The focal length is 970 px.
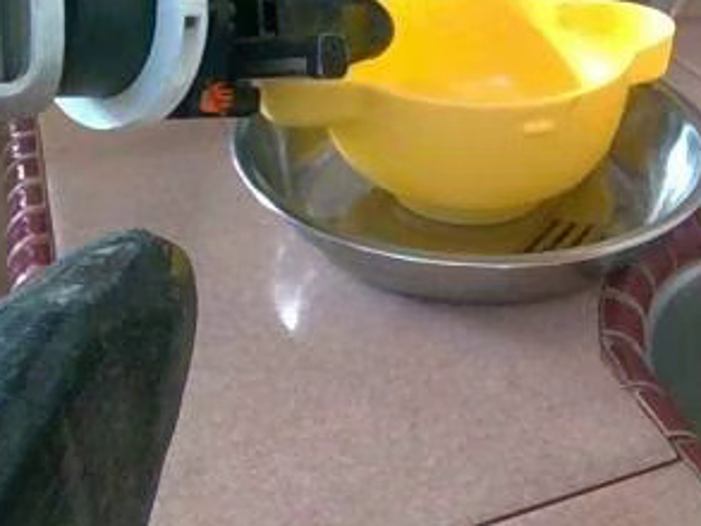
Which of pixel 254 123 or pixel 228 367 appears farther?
pixel 254 123

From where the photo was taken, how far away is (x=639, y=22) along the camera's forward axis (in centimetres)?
33.4

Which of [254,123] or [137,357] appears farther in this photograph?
[254,123]

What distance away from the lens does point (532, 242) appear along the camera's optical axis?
321 mm

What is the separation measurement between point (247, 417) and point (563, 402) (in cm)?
8.6

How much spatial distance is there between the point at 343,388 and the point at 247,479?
0.130 feet

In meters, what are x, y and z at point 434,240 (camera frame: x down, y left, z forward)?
(-0.008, -0.029, 0.324)

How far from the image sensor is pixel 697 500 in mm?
231

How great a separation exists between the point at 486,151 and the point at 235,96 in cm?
8.0

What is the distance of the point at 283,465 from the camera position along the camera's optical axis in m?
0.248

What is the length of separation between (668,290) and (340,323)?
116 millimetres

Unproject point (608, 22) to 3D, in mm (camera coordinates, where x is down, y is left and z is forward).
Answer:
(-89, -95, 344)

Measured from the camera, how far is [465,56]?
37.1cm

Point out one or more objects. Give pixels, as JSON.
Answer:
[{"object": "fork", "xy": [558, 233]}, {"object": "shallow steel dish", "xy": [482, 242]}]

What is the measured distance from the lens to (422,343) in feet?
0.932

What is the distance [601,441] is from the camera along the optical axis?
0.249 m

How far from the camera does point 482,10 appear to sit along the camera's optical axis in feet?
1.204

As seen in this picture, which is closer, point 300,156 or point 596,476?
point 596,476
